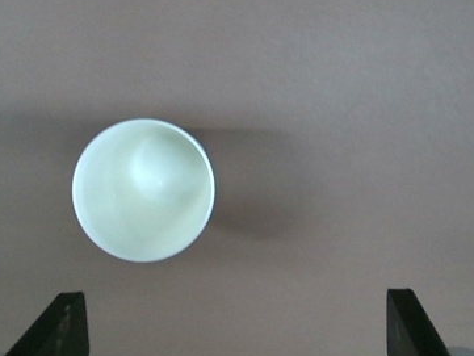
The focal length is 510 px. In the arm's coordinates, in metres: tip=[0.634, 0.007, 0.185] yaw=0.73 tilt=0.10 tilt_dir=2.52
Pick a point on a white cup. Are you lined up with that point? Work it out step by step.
White cup: at (142, 188)
Spot straight below the gripper: (257, 194)
Error right in the picture: about -0.078 m
Error up in the picture: about 0.006 m
Picture right, in the arm's axes = (cos(yaw), sin(yaw)) = (cos(0.73), sin(0.73)) = (0.745, 0.667)
Picture up, in the arm's axes = (-sin(yaw), cos(yaw)) = (-0.667, 0.745)
Move = error right * picture right + error up * picture up = -0.078 * (0.745, 0.667) + 0.006 * (-0.667, 0.745) = (-0.062, -0.048) m
New position = tip + move = (0.634, 0.007) + (-0.062, -0.048) = (0.572, -0.041) m
Distance to move = sqrt((-0.062)^2 + (-0.048)^2) = 0.078 m
Lined up (within 0.02 m)? 0.078 >= 0.02, so no
